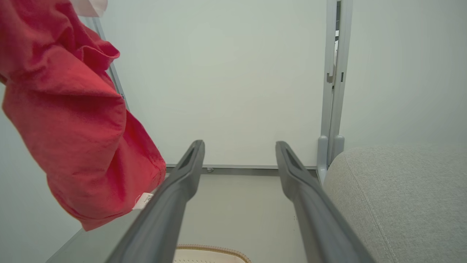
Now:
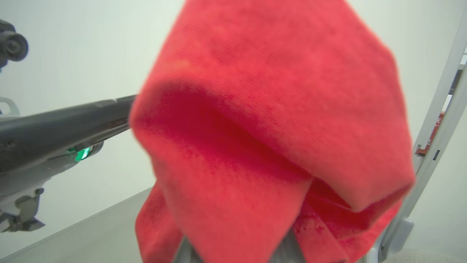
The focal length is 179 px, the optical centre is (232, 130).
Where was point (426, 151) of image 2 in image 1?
[335, 77]
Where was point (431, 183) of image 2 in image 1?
[346, 100]
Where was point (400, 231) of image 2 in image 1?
[336, 147]
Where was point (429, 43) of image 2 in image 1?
out of view
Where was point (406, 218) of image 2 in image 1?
[337, 136]
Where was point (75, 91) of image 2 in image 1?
out of view
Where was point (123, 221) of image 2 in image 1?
[93, 248]
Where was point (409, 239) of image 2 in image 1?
[345, 150]
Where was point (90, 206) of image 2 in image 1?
[47, 249]
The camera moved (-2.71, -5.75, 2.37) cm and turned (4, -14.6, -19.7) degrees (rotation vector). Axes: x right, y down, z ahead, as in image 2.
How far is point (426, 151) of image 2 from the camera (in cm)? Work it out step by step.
Same point in image 1: (335, 77)
Lens distortion: too large to triangulate
Depth by eye: about 54.4 cm
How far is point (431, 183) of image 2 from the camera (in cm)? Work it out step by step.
Same point in image 1: (346, 100)
Lens distortion: too large to triangulate
Depth by eye: about 54.5 cm
